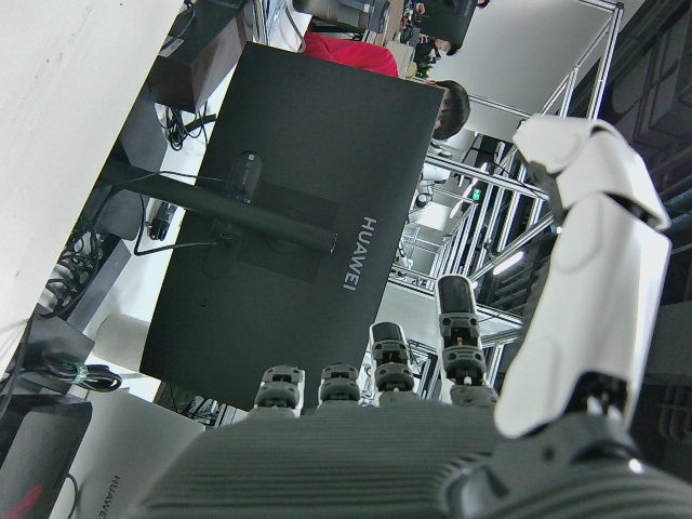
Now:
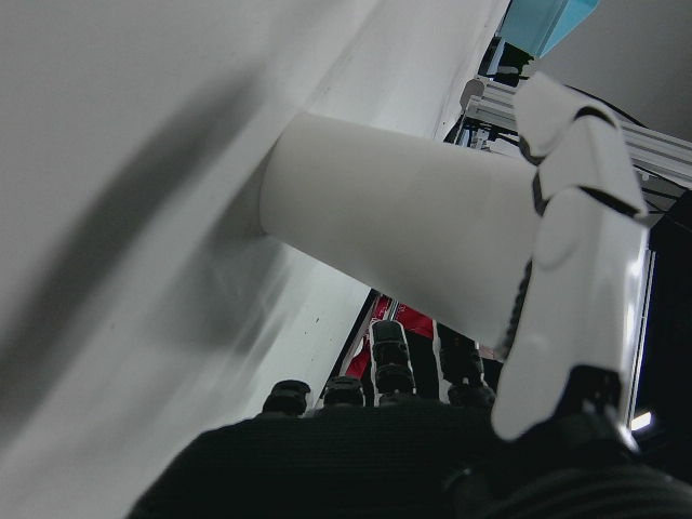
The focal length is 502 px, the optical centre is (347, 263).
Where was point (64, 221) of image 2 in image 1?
out of view
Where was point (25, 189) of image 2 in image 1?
out of view
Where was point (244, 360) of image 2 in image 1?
out of view
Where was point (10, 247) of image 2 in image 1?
out of view
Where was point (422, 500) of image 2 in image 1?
on the gripper
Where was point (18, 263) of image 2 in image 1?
out of view
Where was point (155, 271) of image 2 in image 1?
out of view
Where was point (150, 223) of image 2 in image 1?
out of view
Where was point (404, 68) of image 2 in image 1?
out of view
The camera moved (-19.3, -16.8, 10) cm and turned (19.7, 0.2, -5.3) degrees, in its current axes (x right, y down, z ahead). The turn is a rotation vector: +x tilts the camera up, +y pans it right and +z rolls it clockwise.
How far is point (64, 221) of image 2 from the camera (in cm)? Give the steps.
Match in image 1: out of view, so can't triangulate
Estimated depth ≈ 10.1 cm
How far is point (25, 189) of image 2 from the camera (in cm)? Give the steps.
Match in image 1: out of view, so can't triangulate
Estimated depth ≈ 8.9 cm
